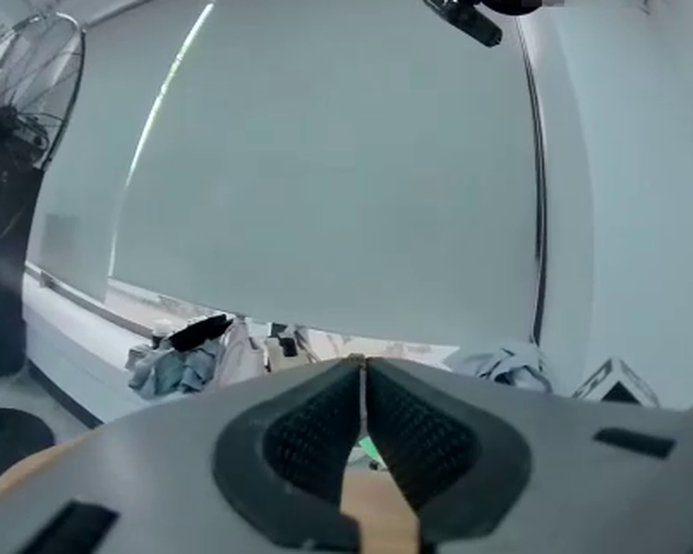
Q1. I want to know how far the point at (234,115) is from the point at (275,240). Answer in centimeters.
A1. 58.6 centimeters

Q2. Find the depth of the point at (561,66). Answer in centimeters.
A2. 58.8 centimeters

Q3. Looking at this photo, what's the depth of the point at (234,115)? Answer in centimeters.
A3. 90.7 centimeters

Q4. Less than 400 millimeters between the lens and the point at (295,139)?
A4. No

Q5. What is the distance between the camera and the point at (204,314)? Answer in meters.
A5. 0.985 meters

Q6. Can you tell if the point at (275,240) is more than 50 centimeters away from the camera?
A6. Yes

